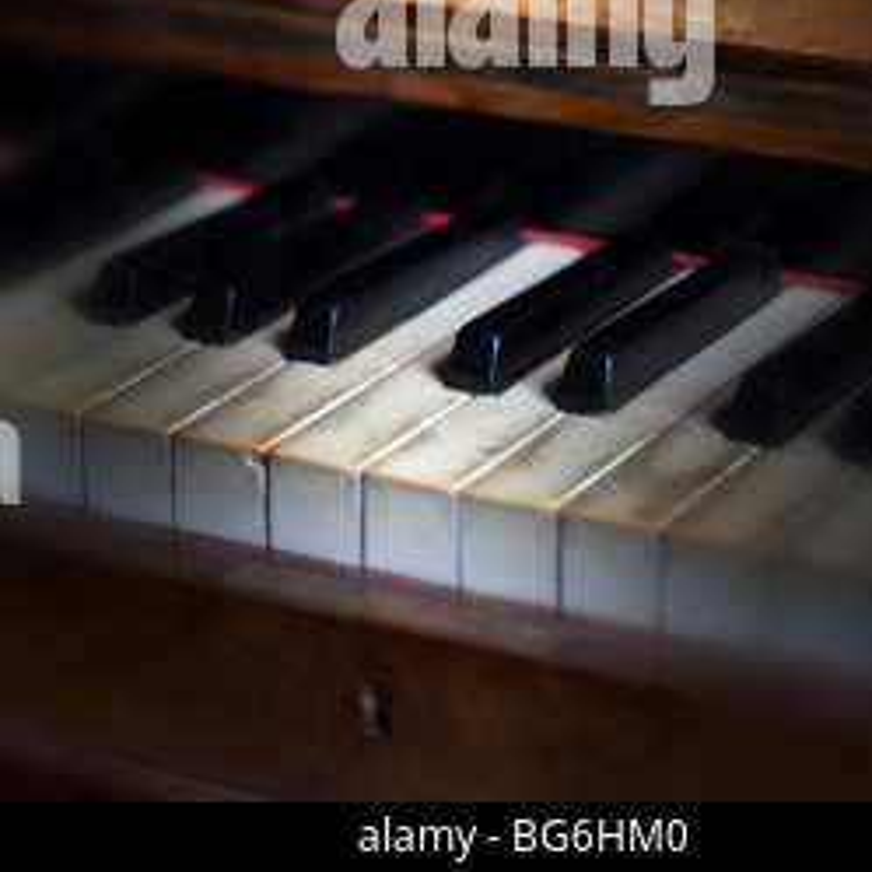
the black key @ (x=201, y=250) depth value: 88.0 cm
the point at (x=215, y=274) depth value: 85.4 cm
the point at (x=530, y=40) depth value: 88.0 cm
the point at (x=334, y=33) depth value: 90.6 cm
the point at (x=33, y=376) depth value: 83.4 cm
